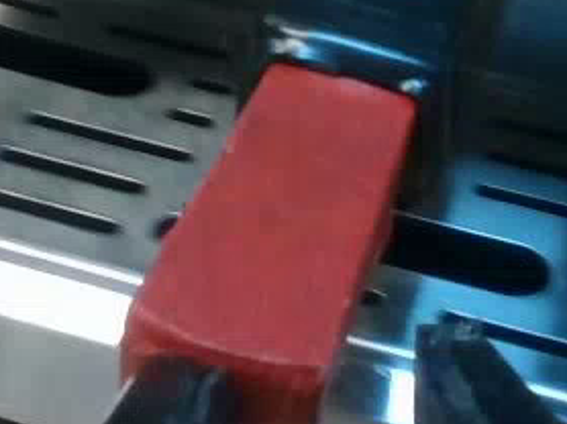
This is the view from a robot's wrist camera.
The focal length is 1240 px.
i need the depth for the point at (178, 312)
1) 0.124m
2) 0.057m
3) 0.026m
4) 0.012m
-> 1
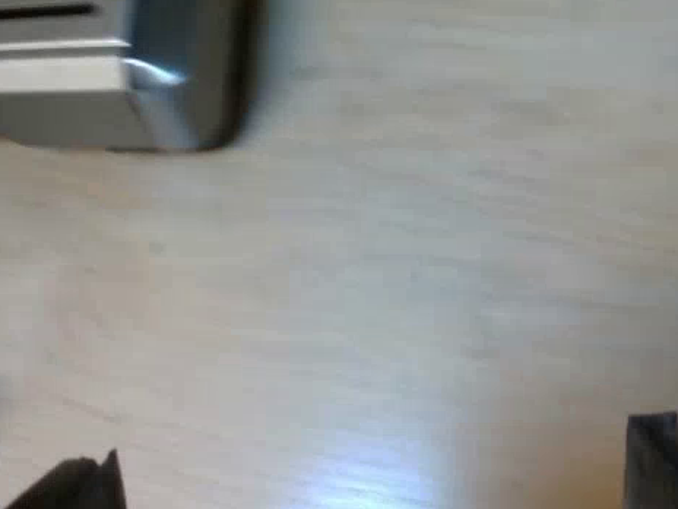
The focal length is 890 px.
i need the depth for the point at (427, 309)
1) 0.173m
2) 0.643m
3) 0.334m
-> 3
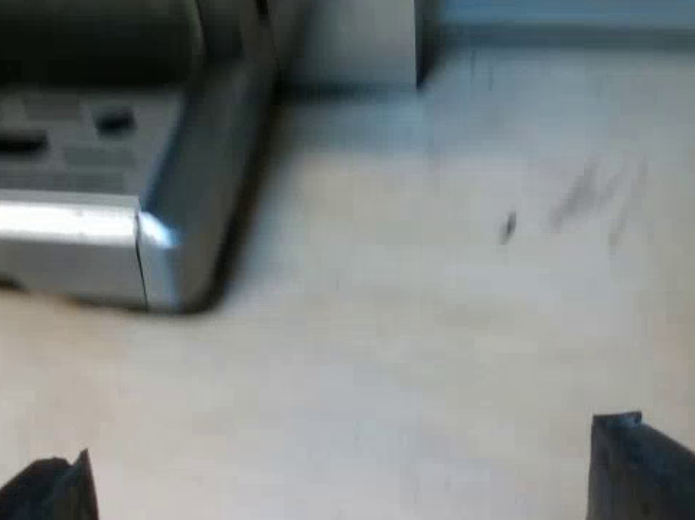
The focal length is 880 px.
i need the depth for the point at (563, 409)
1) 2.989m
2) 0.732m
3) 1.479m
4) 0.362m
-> 4
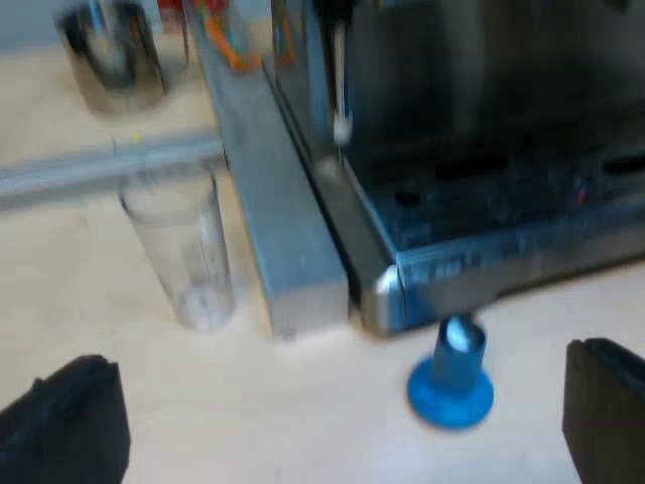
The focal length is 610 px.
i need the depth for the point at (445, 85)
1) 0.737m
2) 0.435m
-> 2
